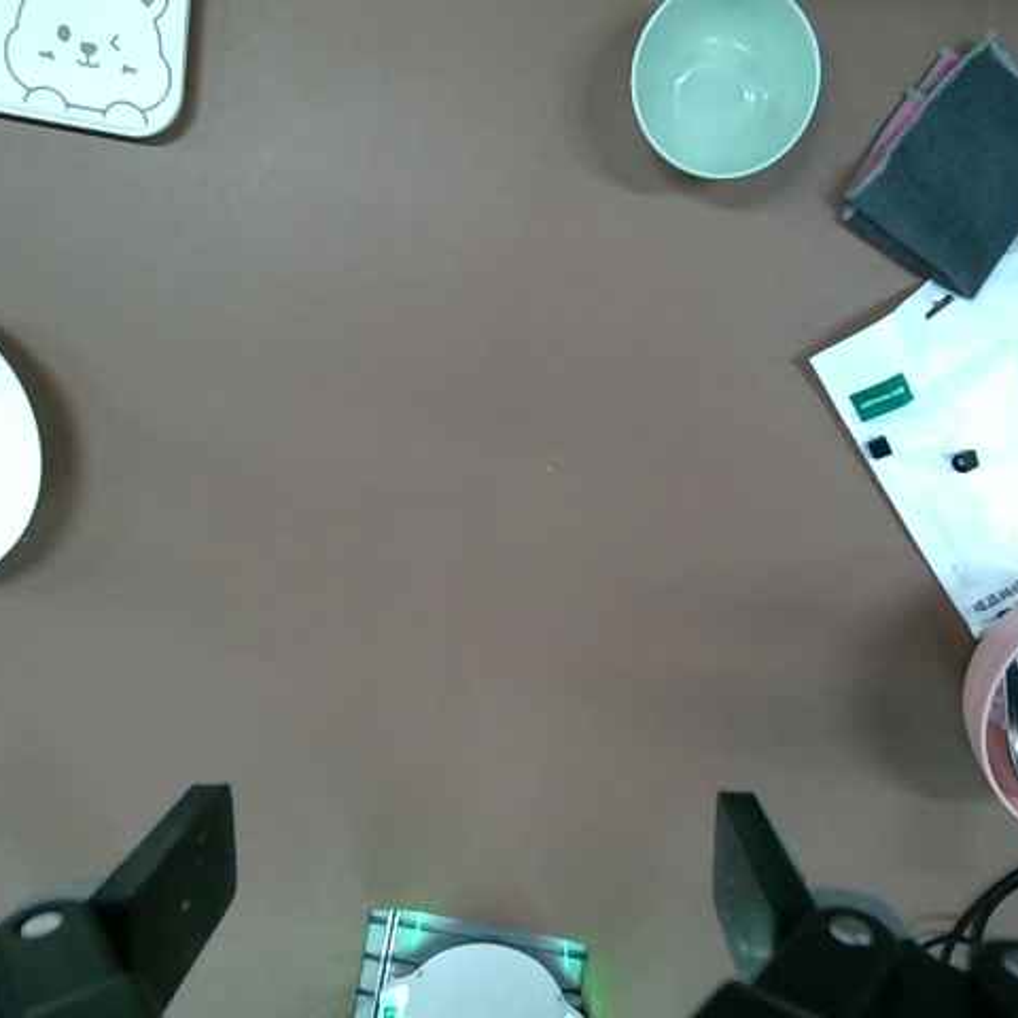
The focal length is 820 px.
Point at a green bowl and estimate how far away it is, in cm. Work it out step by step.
Pixel: (726, 75)
Edges: (633, 89), (817, 89)
Span in the image = 817 - 633 = 184 px
Physical span ≈ 11.9 cm
Distance from the camera = focal length * physical span / span in the image = 820 * 11.9 / 184 = 53.0 cm
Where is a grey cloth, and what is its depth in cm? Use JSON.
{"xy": [980, 138], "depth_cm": 55.8}
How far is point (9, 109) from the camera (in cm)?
57.4
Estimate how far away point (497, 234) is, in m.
0.59
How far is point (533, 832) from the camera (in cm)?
69.9
